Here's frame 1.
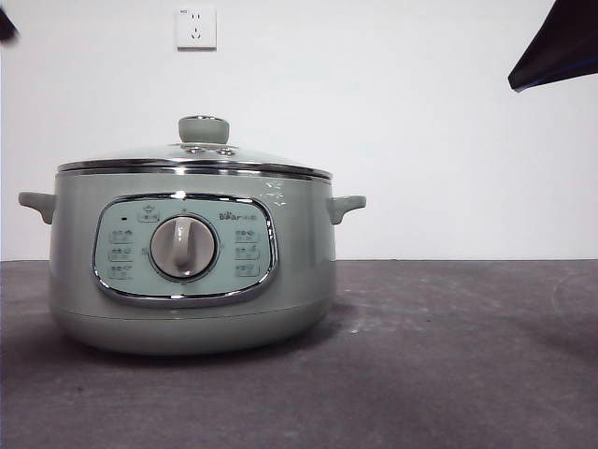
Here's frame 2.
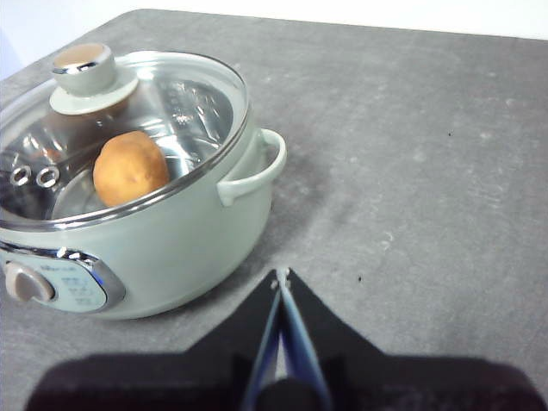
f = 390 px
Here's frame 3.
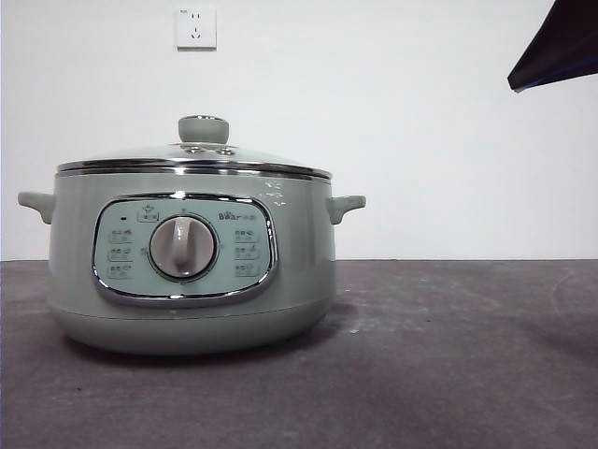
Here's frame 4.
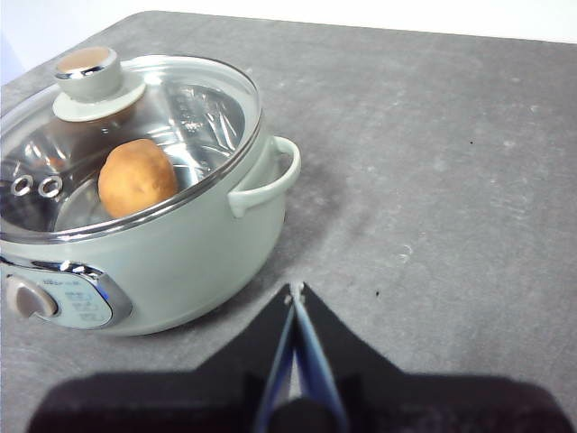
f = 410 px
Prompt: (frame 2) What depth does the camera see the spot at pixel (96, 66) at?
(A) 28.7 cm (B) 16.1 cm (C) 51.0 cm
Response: A

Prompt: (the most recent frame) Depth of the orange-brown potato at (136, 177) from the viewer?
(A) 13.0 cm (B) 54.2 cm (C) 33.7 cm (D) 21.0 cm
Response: C

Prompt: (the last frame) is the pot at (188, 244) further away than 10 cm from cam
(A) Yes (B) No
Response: A

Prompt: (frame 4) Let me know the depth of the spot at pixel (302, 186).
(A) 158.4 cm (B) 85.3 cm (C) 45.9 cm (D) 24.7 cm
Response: C

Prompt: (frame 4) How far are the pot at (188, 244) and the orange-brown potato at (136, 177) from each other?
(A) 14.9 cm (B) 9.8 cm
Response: B

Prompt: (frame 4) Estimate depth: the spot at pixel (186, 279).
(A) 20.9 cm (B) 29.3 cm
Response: B

